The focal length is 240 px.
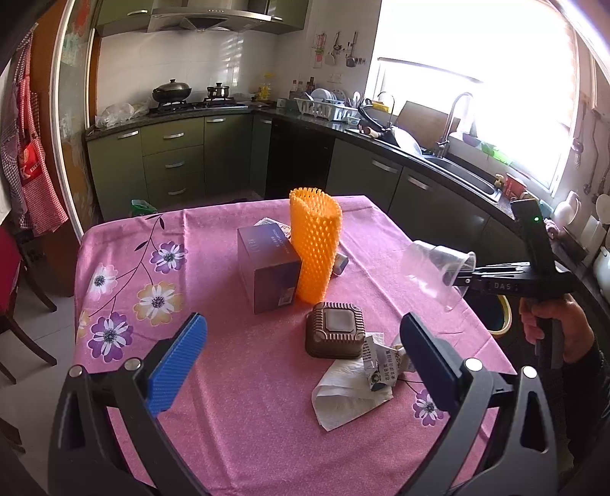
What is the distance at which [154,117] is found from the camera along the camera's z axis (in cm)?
115.0

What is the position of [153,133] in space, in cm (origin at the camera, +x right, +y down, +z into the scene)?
(-98.5, -77.4, 117.7)

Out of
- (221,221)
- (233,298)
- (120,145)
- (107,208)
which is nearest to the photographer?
(233,298)

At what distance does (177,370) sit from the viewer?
0.076 m

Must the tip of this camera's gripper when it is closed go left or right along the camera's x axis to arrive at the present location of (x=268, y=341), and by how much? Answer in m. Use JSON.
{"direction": "left", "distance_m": 0.037}

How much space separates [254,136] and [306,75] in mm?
764

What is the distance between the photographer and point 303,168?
4.378ft

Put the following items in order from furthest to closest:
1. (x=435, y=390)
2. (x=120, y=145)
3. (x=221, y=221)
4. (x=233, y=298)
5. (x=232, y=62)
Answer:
(x=232, y=62) → (x=120, y=145) → (x=221, y=221) → (x=233, y=298) → (x=435, y=390)

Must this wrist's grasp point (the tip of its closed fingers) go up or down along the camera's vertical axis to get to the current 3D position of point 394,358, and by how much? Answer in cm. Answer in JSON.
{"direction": "down", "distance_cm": 7.1}

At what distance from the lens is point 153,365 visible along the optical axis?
0.064 m

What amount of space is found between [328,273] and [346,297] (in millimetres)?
74

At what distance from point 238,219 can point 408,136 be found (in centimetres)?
107.0

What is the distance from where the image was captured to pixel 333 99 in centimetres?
136.3

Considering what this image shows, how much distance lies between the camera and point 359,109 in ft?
3.509

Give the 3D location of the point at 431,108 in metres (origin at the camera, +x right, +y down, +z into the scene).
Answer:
(0.793, -0.866, 1.081)

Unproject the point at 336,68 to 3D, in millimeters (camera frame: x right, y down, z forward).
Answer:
(274, -1444, 1431)

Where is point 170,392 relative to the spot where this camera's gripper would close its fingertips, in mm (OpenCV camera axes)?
(-50, 19, -64)

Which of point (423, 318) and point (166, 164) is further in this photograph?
point (166, 164)

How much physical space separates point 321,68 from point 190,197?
151.3 centimetres

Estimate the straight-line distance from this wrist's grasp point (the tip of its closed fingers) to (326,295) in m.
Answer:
0.188

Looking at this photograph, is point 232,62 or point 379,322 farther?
point 232,62

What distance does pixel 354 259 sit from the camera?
38.2 centimetres

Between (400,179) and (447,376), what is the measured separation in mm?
947

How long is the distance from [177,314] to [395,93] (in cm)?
177.7

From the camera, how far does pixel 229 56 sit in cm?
149.6

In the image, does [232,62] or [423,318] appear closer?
[423,318]

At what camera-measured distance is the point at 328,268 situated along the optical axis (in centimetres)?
25.4
